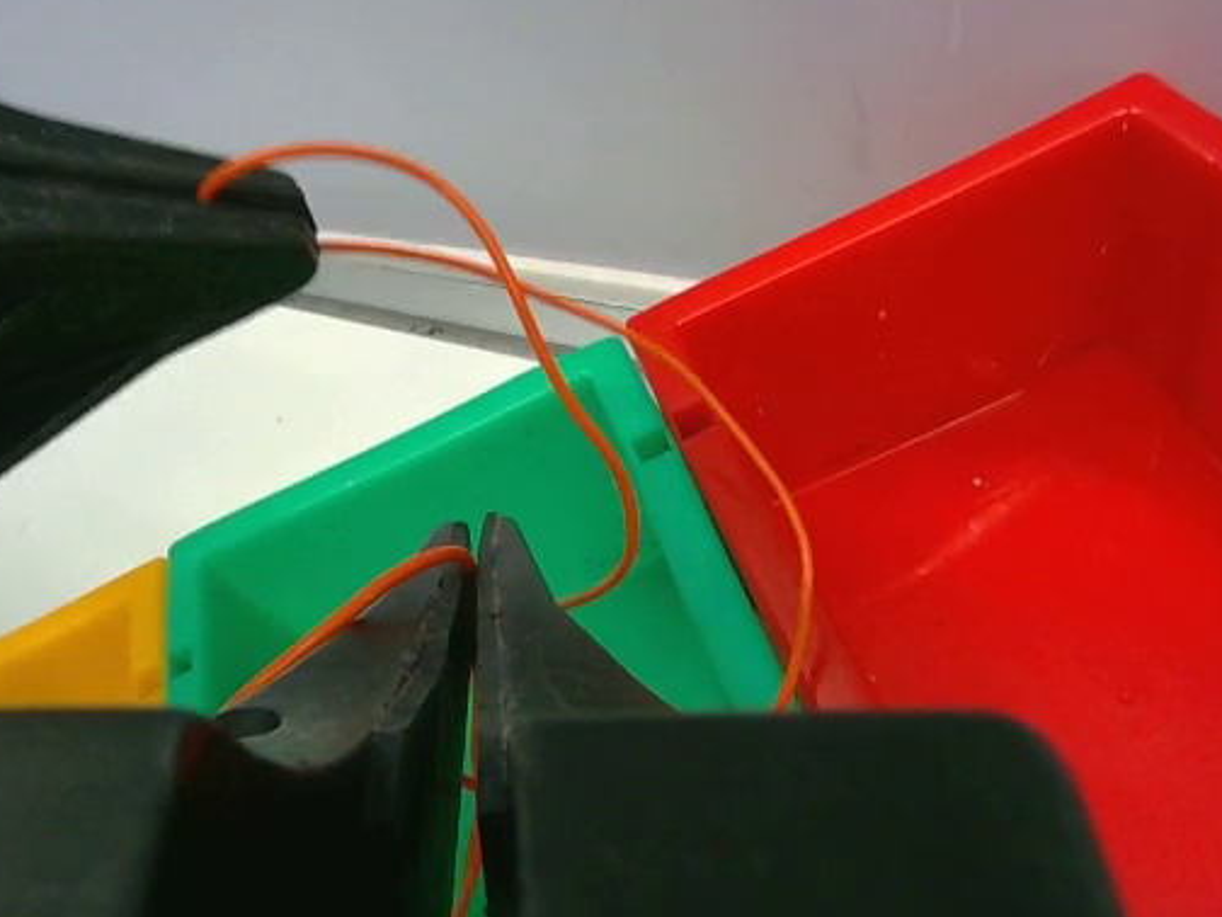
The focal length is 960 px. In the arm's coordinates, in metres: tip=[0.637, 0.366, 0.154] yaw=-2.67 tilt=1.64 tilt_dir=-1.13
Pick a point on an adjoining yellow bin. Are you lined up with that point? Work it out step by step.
Adjoining yellow bin: at (95, 653)
Where the gripper would land if lowered vertically: (669, 800)
Gap right in the picture: about -0.125 m
Gap up in the picture: about 0.033 m
Picture right, in the arm's axes = (cos(yaw), sin(yaw)) = (cos(-2.67), sin(-2.67)) = (-0.891, -0.454)
Picture up, in the arm's axes = (-sin(yaw), cos(yaw)) = (0.454, -0.891)
Move = gap right * picture right + gap up * picture up = -0.125 * (-0.891, -0.454) + 0.033 * (0.454, -0.891) = (0.126, 0.027) m
Target = tip + move = (0.637, 0.366) + (0.126, 0.027) = (0.763, 0.393) m
Length of the move = sqrt(0.126^2 + 0.027^2) = 0.129 m
Lined up (within 0.02 m)? 0.129 >= 0.02, so no
